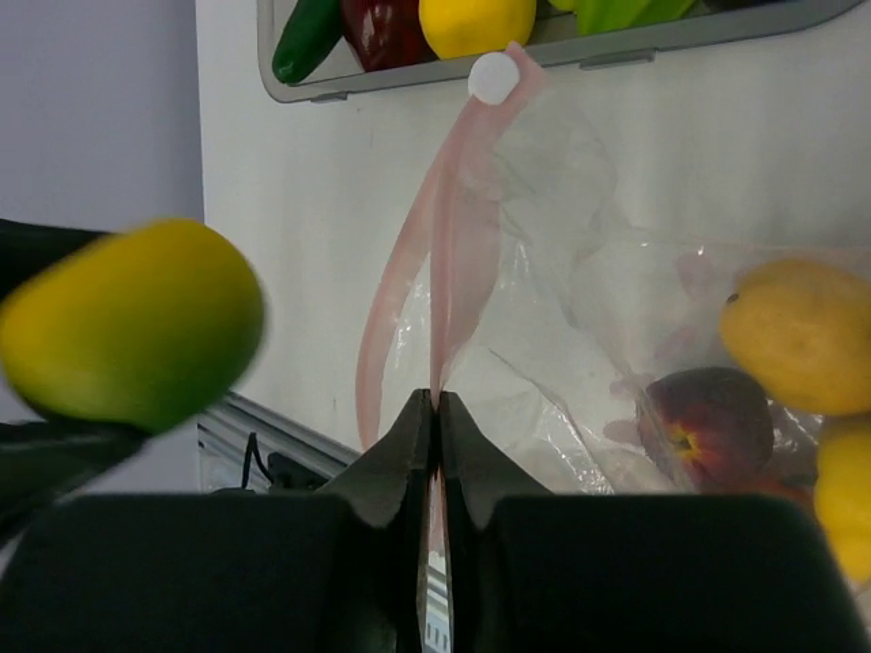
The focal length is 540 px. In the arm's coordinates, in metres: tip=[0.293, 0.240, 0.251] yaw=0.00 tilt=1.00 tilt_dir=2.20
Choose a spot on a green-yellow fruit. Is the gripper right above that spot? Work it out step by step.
Green-yellow fruit: pixel (138, 329)
Going straight down, the gripper lands at: (694, 328)
Offset right in the picture: about -0.052 m
Offset up in the picture: about 0.022 m
Picture right, in the arm's axes = (cos(yaw), sin(yaw)) = (cos(0.00), sin(0.00)) = (1.000, 0.000)
Picture up, in the arm's axes = (-sin(yaw), cos(yaw)) = (0.000, 1.000)
Move = offset right * picture right + offset up * picture up = -0.052 * (1.000, 0.000) + 0.022 * (0.000, 1.000) = (-0.052, 0.022) m
Target = tip + move = (0.293, 0.240) + (-0.052, 0.022) = (0.241, 0.262) m
Length of the move = sqrt((-0.052)^2 + 0.022^2) = 0.056 m
Lined up (within 0.02 m)? 0.056 >= 0.02, so no
